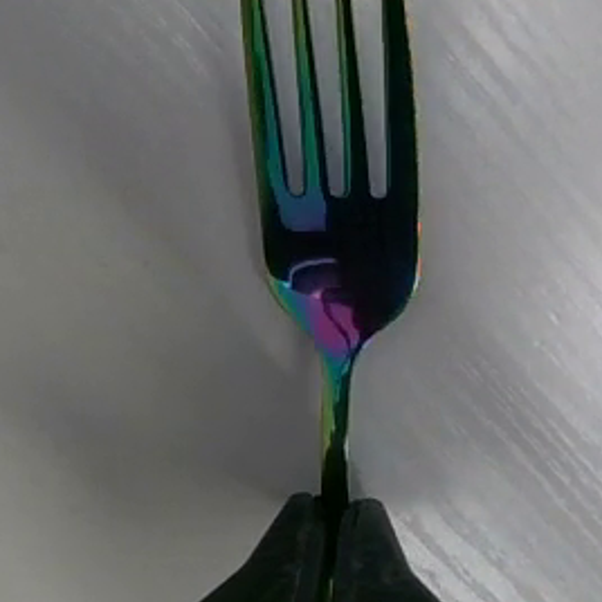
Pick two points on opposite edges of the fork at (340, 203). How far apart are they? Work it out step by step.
Physical span ≈ 2.2 cm
Opposite edges: (259, 211), (415, 196)
Span in the image = √((415 - 259)² + (211 - 196)²) = 157 px
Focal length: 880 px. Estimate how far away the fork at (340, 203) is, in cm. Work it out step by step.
Depth = focal length · physical span / span in the image = 880 · 2.2 / 157 = 12.3 cm
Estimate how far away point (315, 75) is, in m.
0.121
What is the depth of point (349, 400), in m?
0.144
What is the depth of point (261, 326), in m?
0.139
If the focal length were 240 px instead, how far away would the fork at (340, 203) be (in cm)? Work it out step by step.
Depth = focal length · physical span / span in the image = 240 · 2.2 / 157 = 3.4 cm
